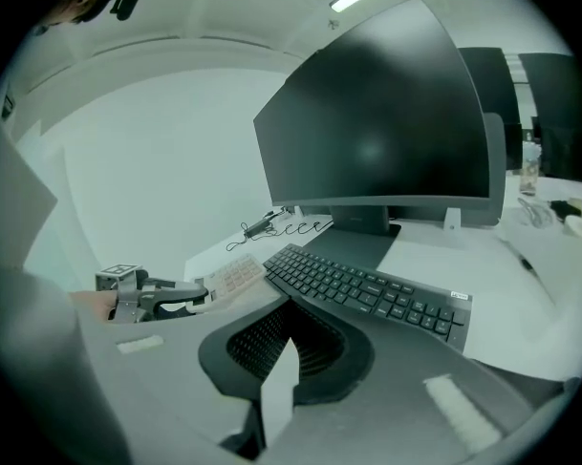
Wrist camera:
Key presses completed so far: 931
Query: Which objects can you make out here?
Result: I can see monitors, a dark keyboard, a pale keypad or calculator, a black cable, a clear bottle and parts of a gripper.
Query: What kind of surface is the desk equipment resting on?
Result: It is resting on a white desktop in what looks like an office.
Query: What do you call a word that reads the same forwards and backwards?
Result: A palindrome
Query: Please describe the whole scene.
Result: This is a wide fisheye view of a white desk with a large dark monitor and a keyboard in front of it. Another gripper device reaches in from the left near a pale keypad, and a black cable lies further back. The camera's own grey gripper fills the bottom of the view, and there are more screens on the right.
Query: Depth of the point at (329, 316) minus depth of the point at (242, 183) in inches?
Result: approximately -35.1 inches
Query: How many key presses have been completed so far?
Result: So far, 931 key presses have been completed.
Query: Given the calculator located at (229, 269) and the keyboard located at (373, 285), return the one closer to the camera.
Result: the keyboard
